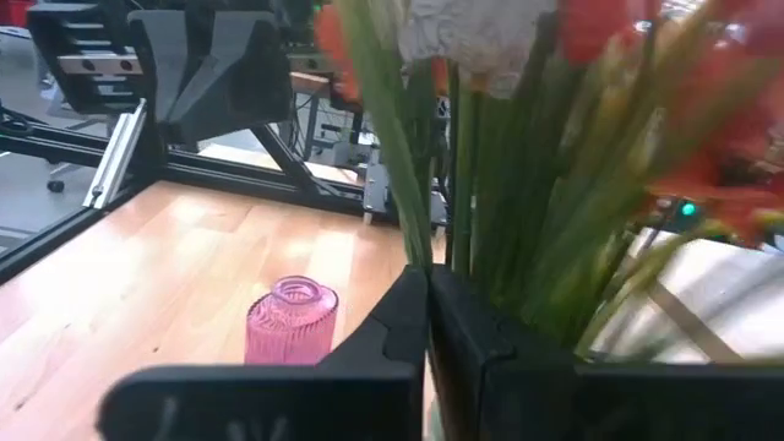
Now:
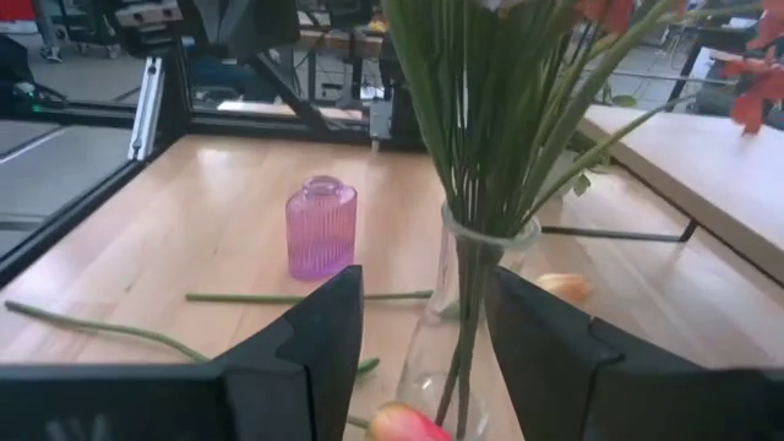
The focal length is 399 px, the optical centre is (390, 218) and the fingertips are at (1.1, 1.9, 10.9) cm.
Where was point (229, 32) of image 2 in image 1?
[186, 110]
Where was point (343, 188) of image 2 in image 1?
[321, 295]
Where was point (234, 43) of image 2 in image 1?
[191, 123]
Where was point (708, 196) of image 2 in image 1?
out of view
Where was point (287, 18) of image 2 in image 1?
[274, 93]
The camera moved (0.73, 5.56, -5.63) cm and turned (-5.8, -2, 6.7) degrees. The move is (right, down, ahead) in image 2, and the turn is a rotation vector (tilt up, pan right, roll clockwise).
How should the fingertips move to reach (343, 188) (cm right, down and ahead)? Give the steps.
In image 1: (321, 295)
Lens distortion: small
With the camera's turn undone = (321, 295) rotated by (5.8, 2, -6.7) degrees = (343, 260)
Parallax in y = 260 − 188 = 72 px
Pixels from centre = 260 − 218 = 42 px
Depth = (focal length × move down − pixels from centre × move ahead) ÷ parallax = (399 × 5.56 − 42 × (-5.63)) ÷ 72 = (2218.44 − (-236.46)) ÷ 72 = 2454.9 ÷ 72 = 34.1 cm
Right of the camera = (x − centre x) × depth ÷ focal length = (343 − 390) × 34.1 ÷ 399 = -4.0 cm
Down from the camera = (y − centre y) × depth ÷ focal length = (188 − 218) × 34.1 ÷ 399 = -2.6 cm
From the fingertips = (right, down, depth) − fingertips = (-4.0, -2.6, 34.1) − (1.1, 1.9, 10.9) = (-5.1, -4.5, 23.2) cm
If I closed now, would that point be between the fingertips? no
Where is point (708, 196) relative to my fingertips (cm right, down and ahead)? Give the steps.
In image 1: out of view, so can't triangulate
Depth by eye ≈ 21.7 cm
Right of the camera ≈ 17.6 cm
Down from the camera ≈ -1.2 cm
From the fingertips = (right, down, depth) − fingertips = (17.6, -1.2, 21.7) − (1.1, 1.9, 10.9) = (16.5, -3.1, 10.8) cm
If I closed now, would that point be between the fingertips? no
